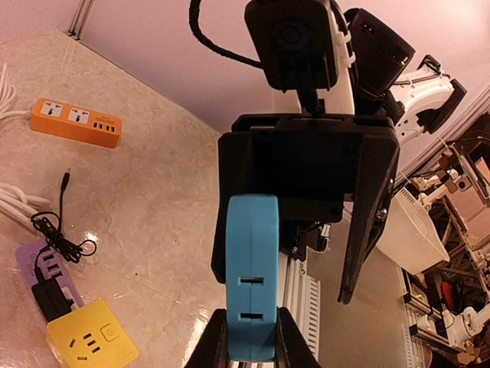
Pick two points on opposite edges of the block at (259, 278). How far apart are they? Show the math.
Real size ≈ 1.6 cm
Edges: (226, 278), (278, 278)
Apparent size = 278 − 226 = 52 px
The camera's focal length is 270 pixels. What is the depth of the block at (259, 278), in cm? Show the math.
Depth = focal length × real size ÷ apparent size = 270 × 1.6 ÷ 52 = 8.3 cm
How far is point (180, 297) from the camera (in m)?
0.330
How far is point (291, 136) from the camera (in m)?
0.144
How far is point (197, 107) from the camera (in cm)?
70.4
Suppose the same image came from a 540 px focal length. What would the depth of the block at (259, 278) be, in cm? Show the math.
Depth = focal length × real size ÷ apparent size = 540 × 1.6 ÷ 52 = 16.6 cm
